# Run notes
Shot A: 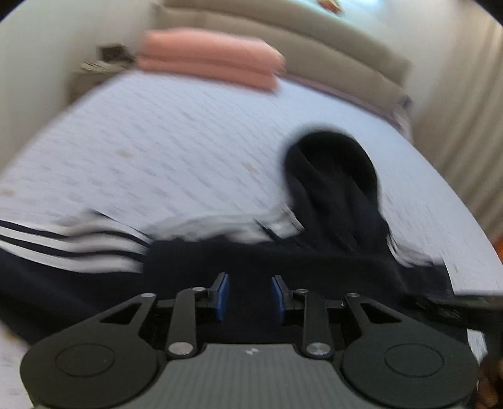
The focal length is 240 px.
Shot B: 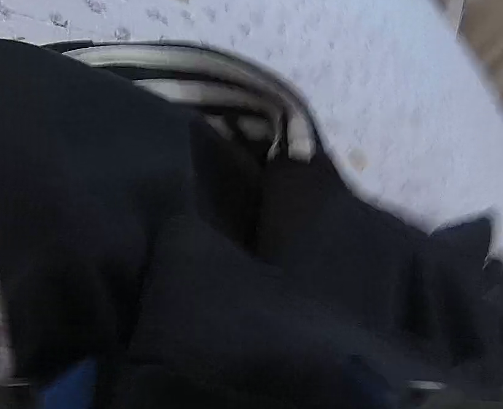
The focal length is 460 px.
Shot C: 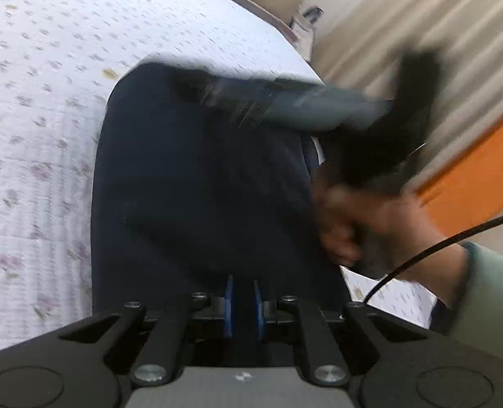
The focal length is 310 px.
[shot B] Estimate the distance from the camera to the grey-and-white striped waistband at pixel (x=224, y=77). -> 232 mm.
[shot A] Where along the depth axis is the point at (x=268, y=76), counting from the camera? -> 884 mm.
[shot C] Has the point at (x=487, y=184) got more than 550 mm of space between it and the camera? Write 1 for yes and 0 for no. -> 1
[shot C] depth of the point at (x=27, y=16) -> 270 mm.
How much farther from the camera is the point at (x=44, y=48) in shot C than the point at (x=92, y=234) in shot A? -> 37 mm.
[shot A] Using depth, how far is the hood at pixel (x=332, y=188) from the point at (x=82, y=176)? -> 423 mm.
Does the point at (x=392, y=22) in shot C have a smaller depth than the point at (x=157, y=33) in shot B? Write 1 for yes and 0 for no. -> 0
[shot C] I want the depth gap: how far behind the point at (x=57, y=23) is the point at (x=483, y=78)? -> 952 mm.
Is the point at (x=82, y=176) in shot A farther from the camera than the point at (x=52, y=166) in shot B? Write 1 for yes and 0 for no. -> 1
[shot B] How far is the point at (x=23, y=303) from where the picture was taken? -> 127 mm.
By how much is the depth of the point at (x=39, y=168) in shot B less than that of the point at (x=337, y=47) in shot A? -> 1110 mm.
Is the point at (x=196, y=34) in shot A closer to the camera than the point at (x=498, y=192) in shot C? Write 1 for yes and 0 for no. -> 1
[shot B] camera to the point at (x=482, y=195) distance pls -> 622 mm.
